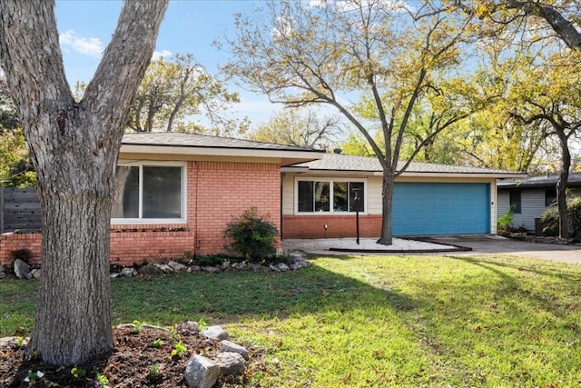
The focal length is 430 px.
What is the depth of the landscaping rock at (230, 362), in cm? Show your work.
Edge pixels: (215, 361), (246, 361)
True size ~ 25.6 cm
Size in the image = 246 - 215 = 31 px
Depth = focal length * true size / size in the image = 430 * 25.6 / 31 = 355.1 cm
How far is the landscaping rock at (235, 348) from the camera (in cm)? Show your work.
Edge pixels: (219, 343), (248, 353)
True size ~ 27.6 cm
Size in the image = sqrt((248 - 219)**2 + (353 - 343)**2) = 31 px
Depth = focal length * true size / size in the image = 430 * 27.6 / 31 = 382.8 cm
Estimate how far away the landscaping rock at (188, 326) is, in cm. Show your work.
Edge pixels: (177, 326), (198, 329)
True size ~ 22.4 cm
Size in the image = sqrt((198 - 177)**2 + (329 - 326)**2) = 21 px
Depth = focal length * true size / size in the image = 430 * 22.4 / 21 = 458.7 cm
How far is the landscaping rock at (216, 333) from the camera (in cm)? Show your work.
Edge pixels: (200, 333), (227, 333)
True size ~ 28.3 cm
Size in the image = 227 - 200 = 27 px
Depth = focal length * true size / size in the image = 430 * 28.3 / 27 = 450.7 cm
